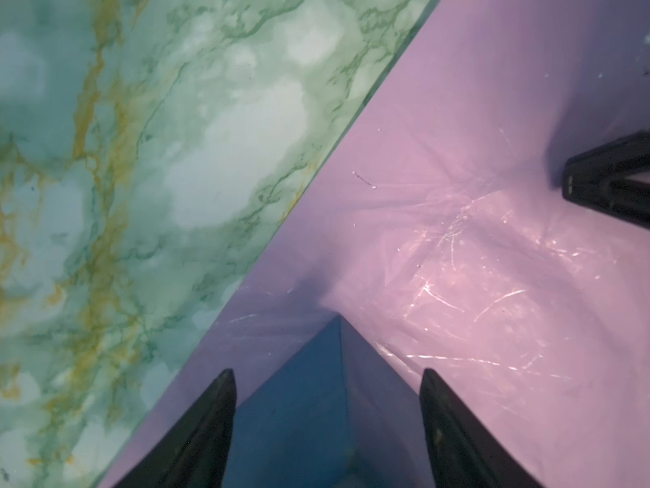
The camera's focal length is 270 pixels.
Prompt: what is distance of the surface at [404, 379] to the camera
(in mm)
Response: Somewhere near 156 millimeters.

Prompt: Give the depth of the surface at [515, 114] relative to the camera. (in mm)
Response: Depth: 123 millimeters.

Prompt: Compare the depth of the surface at [373, 53] and the surface at [475, 351]. Which is farther?
Response: Probably the surface at [475, 351].

